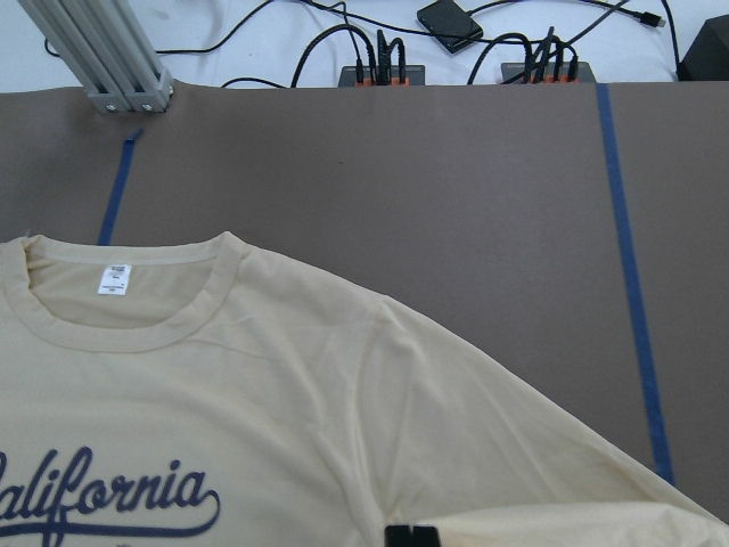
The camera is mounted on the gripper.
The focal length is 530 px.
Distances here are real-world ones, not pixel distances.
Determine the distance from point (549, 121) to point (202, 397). 342 mm
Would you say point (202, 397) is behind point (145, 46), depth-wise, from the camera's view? No
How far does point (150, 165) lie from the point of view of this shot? 444 mm
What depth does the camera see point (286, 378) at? 360 mm
